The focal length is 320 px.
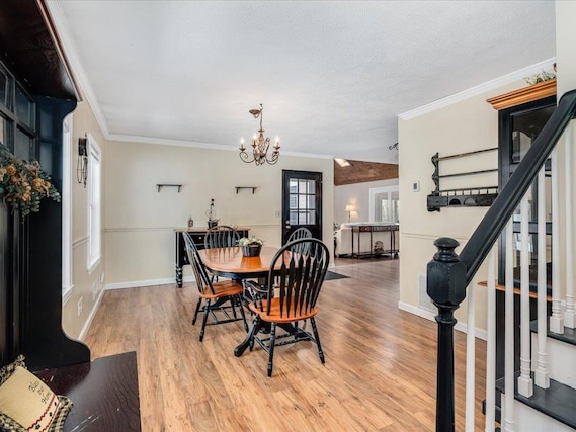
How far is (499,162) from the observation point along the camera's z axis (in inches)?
83.9

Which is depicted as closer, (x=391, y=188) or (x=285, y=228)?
(x=285, y=228)

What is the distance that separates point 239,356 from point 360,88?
8.61 feet

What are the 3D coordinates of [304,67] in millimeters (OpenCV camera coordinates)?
(130, -1193, 2558)

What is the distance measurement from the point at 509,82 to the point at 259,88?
2.21 metres

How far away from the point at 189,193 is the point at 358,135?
2926 mm

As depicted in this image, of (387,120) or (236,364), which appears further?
(387,120)

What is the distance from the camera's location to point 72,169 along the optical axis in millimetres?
2654

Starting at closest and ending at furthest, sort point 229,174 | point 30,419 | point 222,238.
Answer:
point 30,419
point 222,238
point 229,174

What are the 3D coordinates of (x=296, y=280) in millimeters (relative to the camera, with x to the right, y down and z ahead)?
(60, 477, 2342)

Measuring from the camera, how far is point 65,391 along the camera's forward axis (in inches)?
48.6

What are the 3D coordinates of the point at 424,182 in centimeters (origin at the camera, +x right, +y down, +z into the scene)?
(153, -37, 358)

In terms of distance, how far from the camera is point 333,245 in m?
6.81

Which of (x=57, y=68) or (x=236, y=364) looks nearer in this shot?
(x=57, y=68)

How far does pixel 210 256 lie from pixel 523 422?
280 centimetres

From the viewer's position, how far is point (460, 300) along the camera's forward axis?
829 millimetres

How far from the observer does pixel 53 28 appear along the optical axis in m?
1.02

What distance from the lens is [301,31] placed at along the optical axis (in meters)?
2.06

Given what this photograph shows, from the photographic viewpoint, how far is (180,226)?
535 cm

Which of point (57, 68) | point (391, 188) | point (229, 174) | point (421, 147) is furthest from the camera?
point (391, 188)

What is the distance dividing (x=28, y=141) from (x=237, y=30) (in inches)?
54.1

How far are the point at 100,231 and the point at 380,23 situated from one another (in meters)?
4.21

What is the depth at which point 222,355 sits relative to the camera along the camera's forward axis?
2.64m
